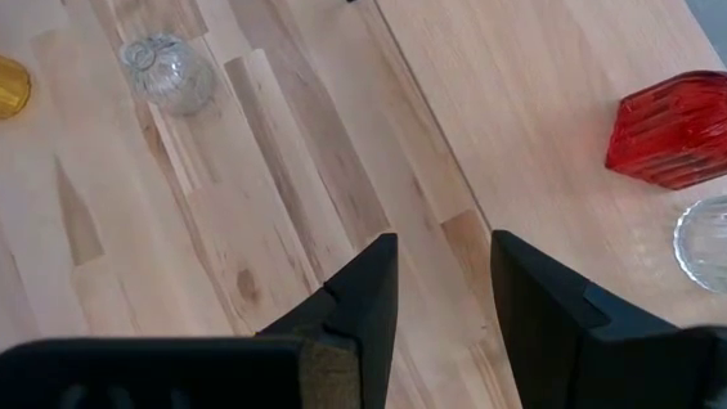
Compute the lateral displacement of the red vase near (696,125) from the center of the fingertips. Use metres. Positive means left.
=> -0.139
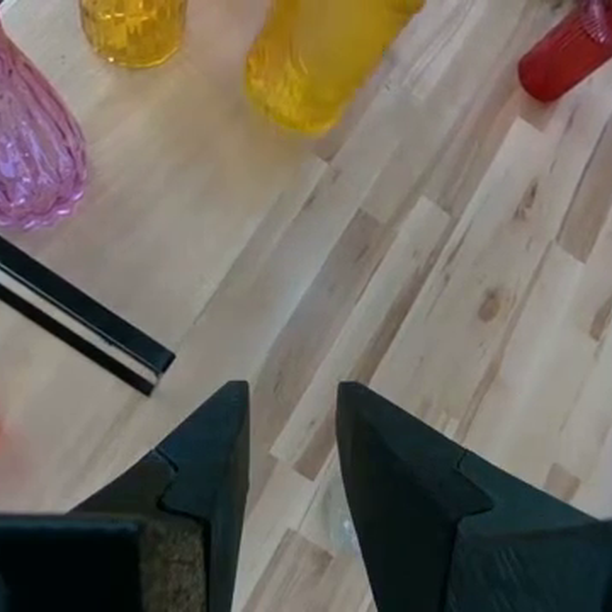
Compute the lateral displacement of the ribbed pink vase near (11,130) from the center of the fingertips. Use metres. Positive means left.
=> 0.114
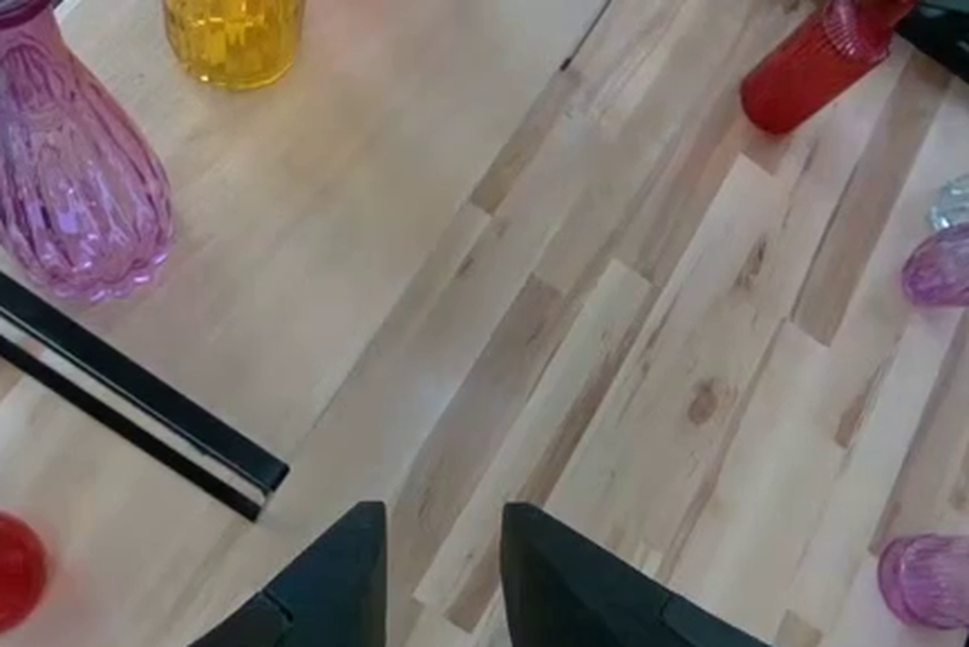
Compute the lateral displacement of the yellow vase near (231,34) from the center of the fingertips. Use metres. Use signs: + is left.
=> 0.076
